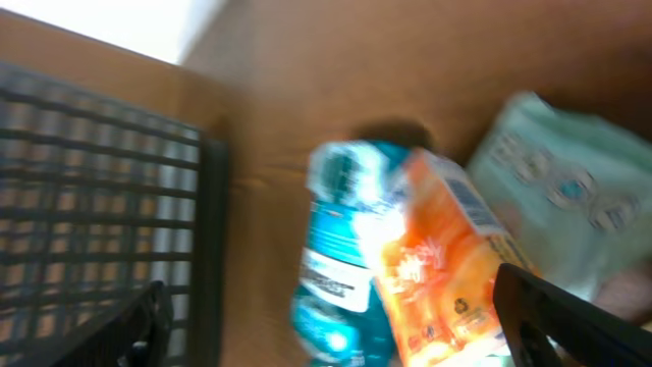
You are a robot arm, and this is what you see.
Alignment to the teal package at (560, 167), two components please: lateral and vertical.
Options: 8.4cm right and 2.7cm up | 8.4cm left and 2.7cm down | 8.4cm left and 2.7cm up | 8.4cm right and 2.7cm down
8.4cm right and 2.7cm up
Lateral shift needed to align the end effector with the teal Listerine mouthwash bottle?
0.9cm right.
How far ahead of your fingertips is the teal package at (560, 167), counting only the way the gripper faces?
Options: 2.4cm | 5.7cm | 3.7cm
3.7cm
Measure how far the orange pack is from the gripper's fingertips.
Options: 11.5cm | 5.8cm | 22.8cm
5.8cm
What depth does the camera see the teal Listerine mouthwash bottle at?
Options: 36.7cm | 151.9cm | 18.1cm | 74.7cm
18.1cm
